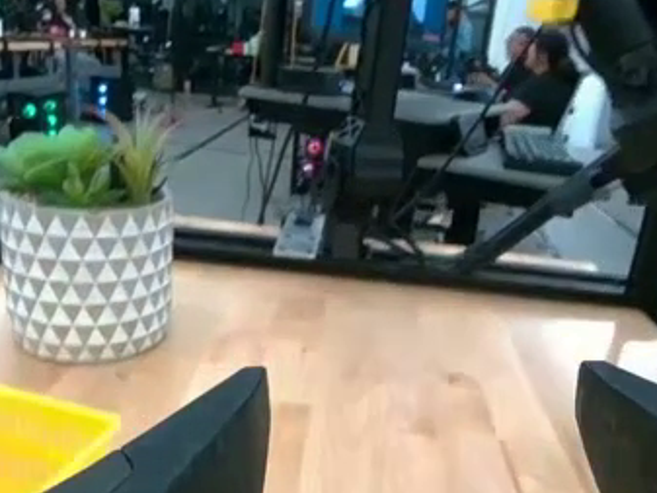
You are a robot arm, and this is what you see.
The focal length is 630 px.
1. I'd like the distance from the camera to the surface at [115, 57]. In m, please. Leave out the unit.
4.783
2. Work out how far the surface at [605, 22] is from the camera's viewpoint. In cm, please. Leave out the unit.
40.1
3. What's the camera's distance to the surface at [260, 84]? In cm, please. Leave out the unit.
150.6
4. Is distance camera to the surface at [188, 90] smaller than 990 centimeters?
Yes
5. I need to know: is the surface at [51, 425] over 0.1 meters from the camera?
Yes
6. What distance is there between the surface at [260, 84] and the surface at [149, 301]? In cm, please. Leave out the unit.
107.1
